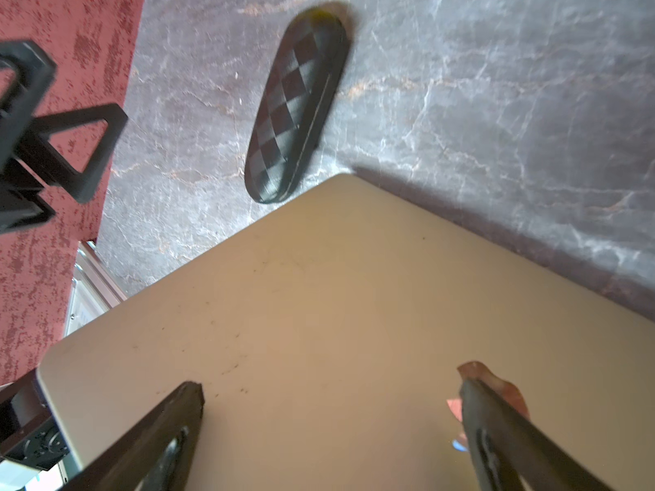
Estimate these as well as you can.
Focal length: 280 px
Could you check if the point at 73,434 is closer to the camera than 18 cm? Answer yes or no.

yes

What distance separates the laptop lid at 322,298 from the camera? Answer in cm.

about 14.8 cm

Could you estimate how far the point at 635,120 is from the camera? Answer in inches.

about 6.2 in

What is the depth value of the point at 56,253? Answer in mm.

about 498 mm

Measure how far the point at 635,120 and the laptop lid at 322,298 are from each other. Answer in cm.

about 20.4 cm

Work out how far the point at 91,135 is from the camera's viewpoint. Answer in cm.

about 46.6 cm

